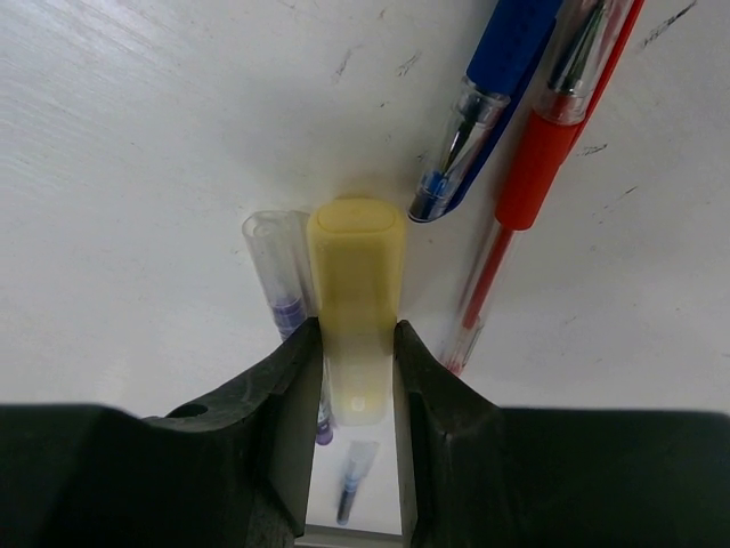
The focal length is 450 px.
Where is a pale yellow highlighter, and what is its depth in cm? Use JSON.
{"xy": [356, 234], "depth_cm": 10.7}
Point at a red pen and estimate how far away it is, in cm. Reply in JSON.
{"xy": [601, 23], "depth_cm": 8.1}
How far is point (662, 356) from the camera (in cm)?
18.7
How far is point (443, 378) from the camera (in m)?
0.094
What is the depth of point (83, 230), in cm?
11.8
